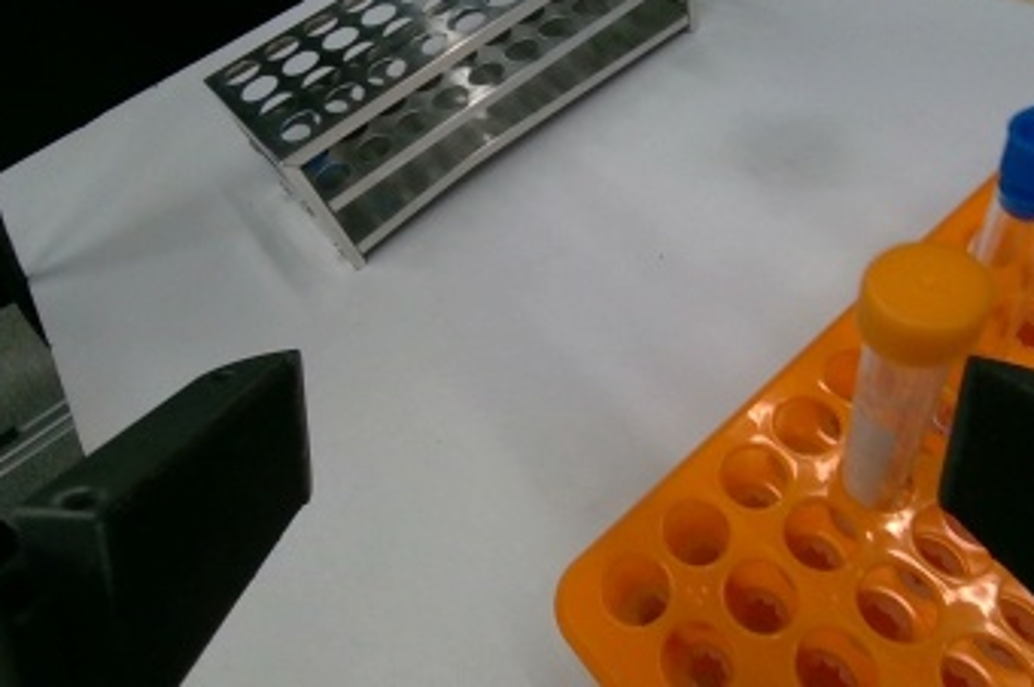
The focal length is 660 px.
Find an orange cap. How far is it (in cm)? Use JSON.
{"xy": [926, 299], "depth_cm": 11.0}
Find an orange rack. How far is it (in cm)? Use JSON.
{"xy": [752, 585], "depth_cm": 17.2}
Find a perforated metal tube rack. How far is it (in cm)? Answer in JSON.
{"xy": [396, 86], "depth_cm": 29.4}
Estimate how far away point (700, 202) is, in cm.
31.1
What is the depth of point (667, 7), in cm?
37.8
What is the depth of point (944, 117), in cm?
30.8
